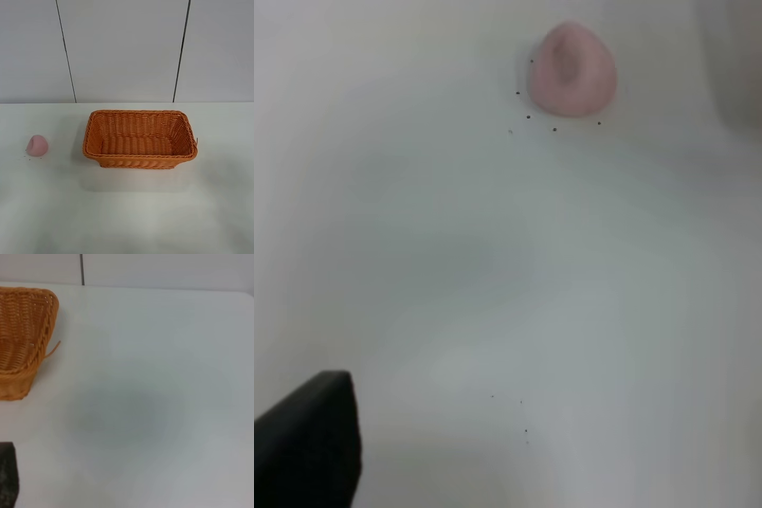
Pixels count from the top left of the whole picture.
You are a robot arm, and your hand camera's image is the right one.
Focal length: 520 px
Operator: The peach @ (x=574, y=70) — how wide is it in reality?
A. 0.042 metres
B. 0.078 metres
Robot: B
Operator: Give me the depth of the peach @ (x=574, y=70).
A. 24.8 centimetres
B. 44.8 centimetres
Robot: B
